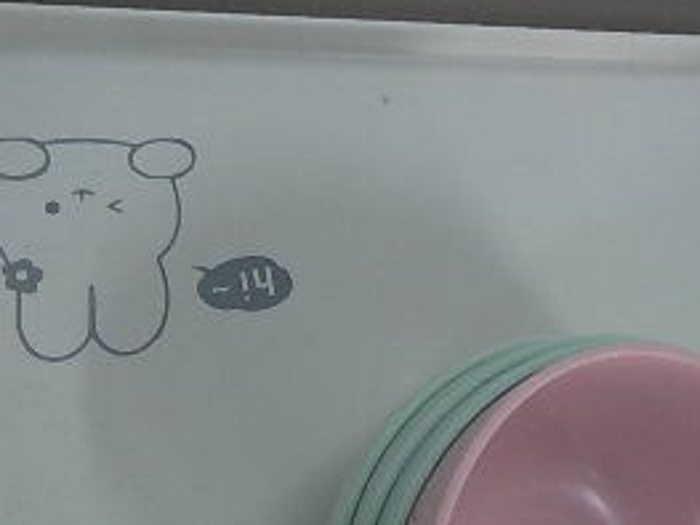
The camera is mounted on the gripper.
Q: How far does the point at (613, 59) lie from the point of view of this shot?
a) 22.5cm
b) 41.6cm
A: b)
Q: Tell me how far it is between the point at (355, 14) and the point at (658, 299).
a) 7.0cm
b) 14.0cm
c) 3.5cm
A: b)
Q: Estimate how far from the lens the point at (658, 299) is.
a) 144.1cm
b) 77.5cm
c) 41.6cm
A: c)
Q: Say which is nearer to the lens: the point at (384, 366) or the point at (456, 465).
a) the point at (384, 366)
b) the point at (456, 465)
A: b)
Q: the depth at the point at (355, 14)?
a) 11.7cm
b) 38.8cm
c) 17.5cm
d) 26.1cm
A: b)
